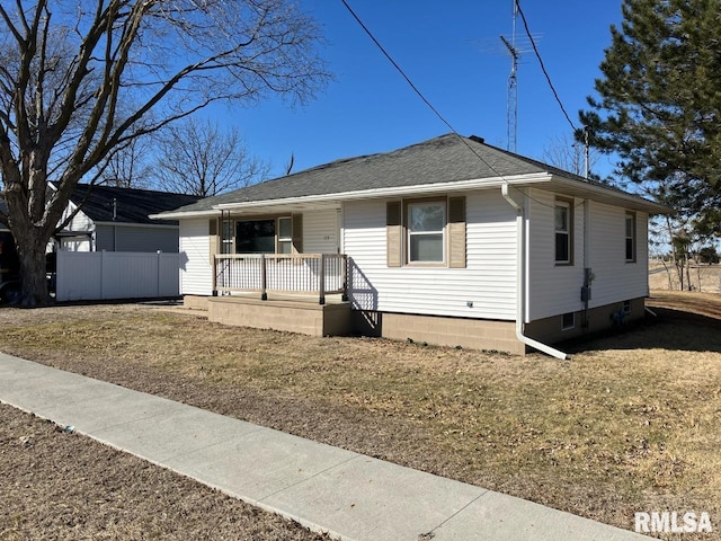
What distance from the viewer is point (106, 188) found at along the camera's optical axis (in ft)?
91.4

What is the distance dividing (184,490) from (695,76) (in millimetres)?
15298

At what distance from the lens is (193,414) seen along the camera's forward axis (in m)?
5.84

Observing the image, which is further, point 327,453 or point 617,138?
point 617,138

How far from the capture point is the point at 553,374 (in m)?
7.97

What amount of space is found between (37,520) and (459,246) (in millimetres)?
8027

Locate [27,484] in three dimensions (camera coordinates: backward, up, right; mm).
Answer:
(-4059, -1573, -2452)

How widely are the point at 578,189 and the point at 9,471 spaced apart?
9.48 meters

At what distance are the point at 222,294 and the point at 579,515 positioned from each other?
480 inches

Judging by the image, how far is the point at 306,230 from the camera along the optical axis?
1336 cm

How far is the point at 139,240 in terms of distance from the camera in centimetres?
2503

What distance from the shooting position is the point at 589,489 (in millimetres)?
3957

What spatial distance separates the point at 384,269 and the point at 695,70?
9840 mm

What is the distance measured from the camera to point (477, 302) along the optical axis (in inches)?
396

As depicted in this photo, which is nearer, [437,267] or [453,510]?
[453,510]

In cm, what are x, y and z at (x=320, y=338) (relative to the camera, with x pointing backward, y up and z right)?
(-1115, -138, -81)

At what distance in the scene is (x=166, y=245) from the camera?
26094 mm

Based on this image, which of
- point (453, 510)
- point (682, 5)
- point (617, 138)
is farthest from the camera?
point (617, 138)

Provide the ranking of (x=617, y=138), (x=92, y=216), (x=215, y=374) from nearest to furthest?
(x=215, y=374)
(x=617, y=138)
(x=92, y=216)

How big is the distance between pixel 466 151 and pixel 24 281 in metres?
14.8

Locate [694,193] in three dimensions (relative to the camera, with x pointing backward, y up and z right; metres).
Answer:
(-16.61, 2.33, 10.07)

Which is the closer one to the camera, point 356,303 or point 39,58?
point 356,303

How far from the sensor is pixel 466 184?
31.7 feet
